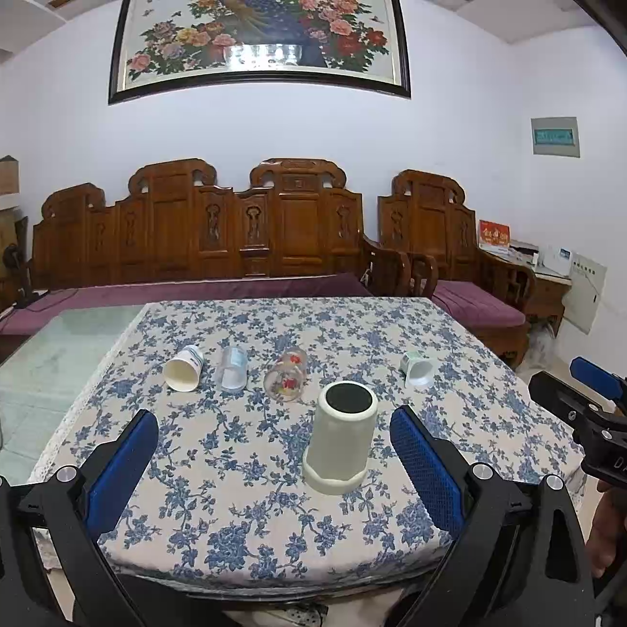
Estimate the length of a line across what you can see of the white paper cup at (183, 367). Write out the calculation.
Actual size ≈ 7.0 cm
Edges: (174, 356), (198, 385)
Size in the image = √((198 − 174)² + (385 − 356)²) = 38 px
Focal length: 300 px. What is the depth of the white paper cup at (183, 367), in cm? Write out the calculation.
Distance = focal length × actual size / size in the image = 300 × 7.0 / 38 = 55.3 cm
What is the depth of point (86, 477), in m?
0.065
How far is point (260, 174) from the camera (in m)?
1.456
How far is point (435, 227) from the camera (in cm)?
154.0
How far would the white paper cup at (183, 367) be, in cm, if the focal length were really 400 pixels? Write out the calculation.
Distance = focal length × actual size / size in the image = 400 × 7.0 / 38 = 73.7 cm
